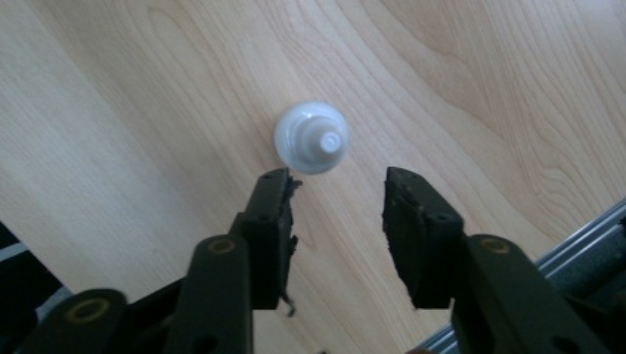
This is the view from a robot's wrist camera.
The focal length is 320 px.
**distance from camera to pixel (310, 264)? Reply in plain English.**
Close to 7.5 inches.

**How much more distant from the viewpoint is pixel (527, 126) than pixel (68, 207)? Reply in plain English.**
About 1.3 inches further away.

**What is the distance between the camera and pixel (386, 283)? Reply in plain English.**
Around 7.9 inches.

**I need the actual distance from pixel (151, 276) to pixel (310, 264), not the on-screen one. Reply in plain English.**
3.5 inches

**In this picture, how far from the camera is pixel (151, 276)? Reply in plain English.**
Looks like 7.0 inches.

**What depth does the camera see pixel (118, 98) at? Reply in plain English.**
It's about 6.3 inches away.

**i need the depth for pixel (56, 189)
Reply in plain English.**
It's 6.4 inches away.

